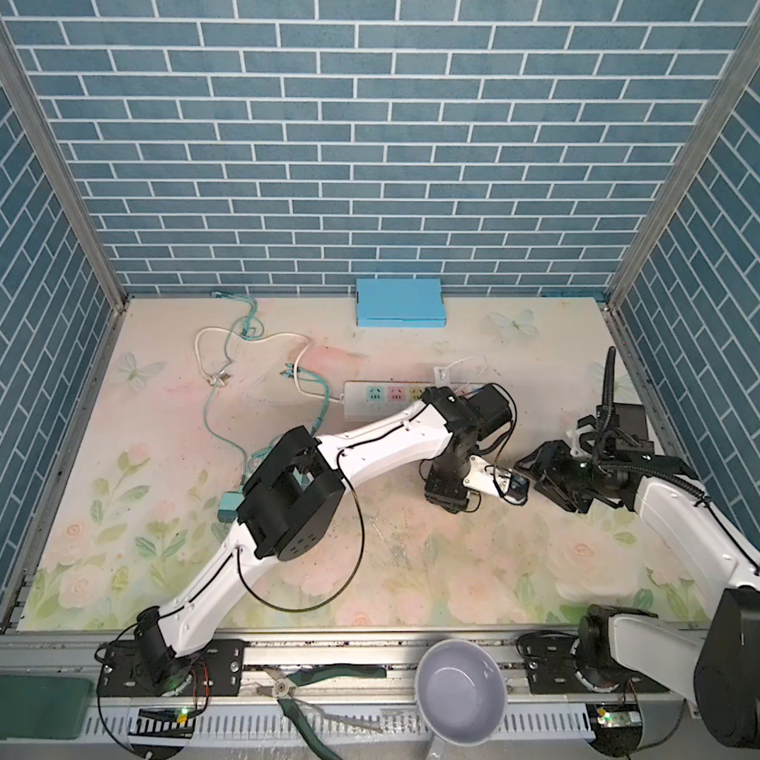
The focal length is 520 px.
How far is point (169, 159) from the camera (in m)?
1.006
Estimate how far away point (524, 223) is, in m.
1.130
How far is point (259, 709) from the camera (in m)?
0.724
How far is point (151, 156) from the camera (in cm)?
100.3
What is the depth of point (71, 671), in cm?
76.3
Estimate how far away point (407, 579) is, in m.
0.836
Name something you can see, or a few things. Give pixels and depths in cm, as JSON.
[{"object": "green handled pliers", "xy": [281, 686], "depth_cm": 72.5}, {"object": "grey bowl", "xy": [461, 687], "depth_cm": 73.1}]
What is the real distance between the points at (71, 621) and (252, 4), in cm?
98.8
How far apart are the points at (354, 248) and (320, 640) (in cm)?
77.1
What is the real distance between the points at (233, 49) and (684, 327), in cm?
98.2
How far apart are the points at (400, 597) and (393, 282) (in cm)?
68.7
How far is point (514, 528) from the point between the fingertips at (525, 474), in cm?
9.9
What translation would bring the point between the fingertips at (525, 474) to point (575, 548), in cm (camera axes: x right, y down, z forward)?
8.3, 12.2, -0.4
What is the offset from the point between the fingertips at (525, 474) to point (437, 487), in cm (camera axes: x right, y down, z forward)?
-15.9, 0.4, -6.8
